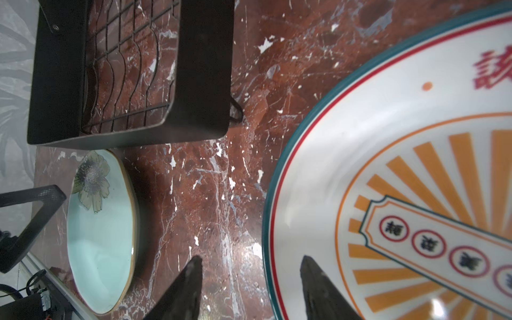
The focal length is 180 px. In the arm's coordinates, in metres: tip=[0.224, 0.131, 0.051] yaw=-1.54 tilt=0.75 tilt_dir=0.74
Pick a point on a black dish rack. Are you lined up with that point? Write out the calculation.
Black dish rack: pixel (96, 107)
Spot straight below the gripper: (271, 248)
Offset right in the picture ≈ -0.330 m
Offset up in the picture ≈ 0.152 m
Picture right, in the arm's axes = (cos(yaw), sin(yaw)) = (cos(-1.54), sin(-1.54)) = (0.031, -1.000)
Picture up, in the arm's axes = (-sin(yaw), cos(yaw)) = (1.000, 0.031)
Move = offset right × picture right + offset up × picture up = -0.330 × (0.031, -1.000) + 0.152 × (1.000, 0.031) = (0.142, 0.335) m
Target = tip + move = (0.224, 0.131) + (0.142, 0.335) = (0.366, 0.466) m
Length of the move = √(0.142² + 0.335²) = 0.364 m
Lined up (within 0.02 m)? 0.364 ≥ 0.02, so no
